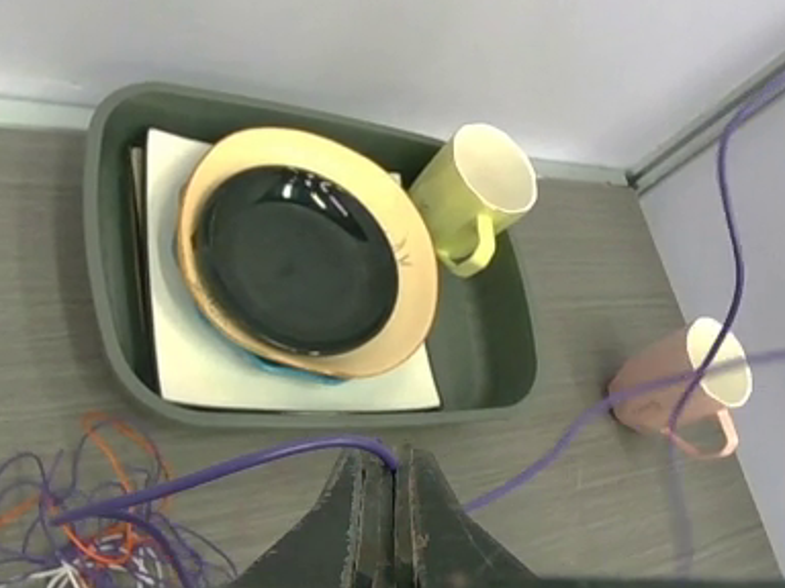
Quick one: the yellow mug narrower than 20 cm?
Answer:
Yes
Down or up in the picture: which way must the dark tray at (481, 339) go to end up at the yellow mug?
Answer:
Up
